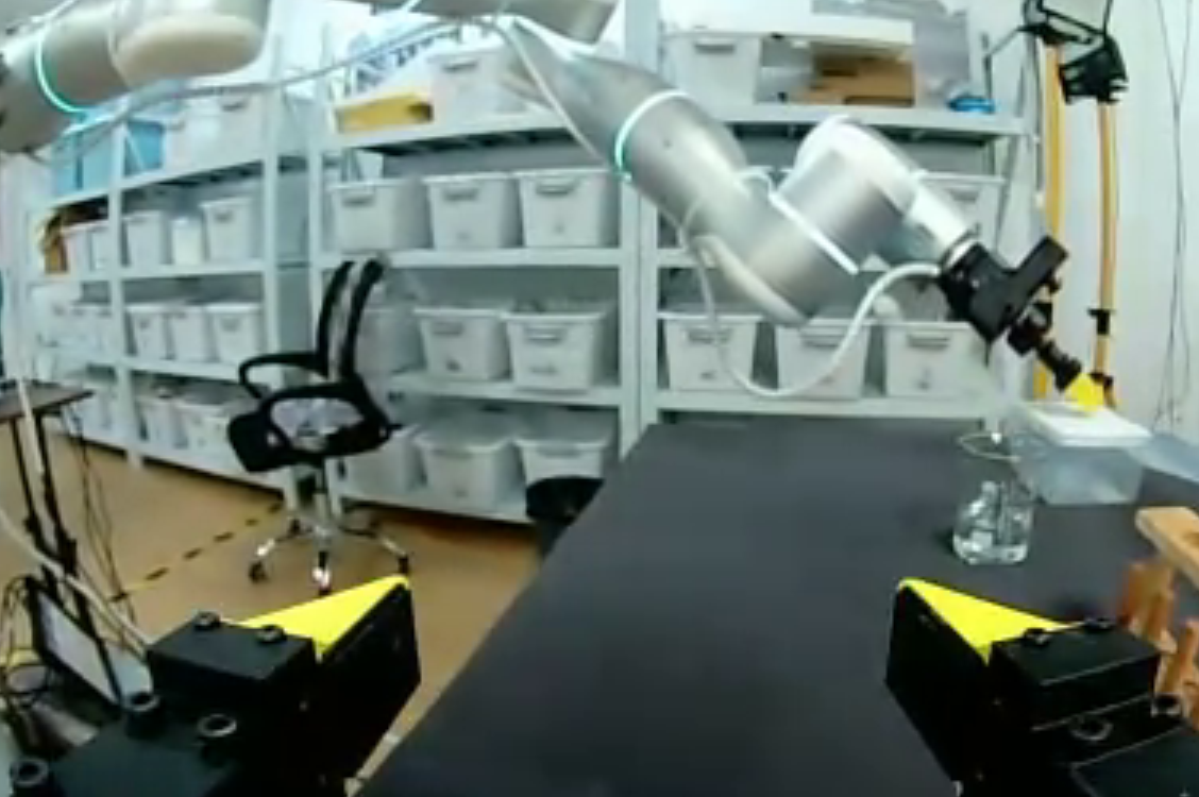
* **width of the white box near (569, 205) in scene:** 0.3 m
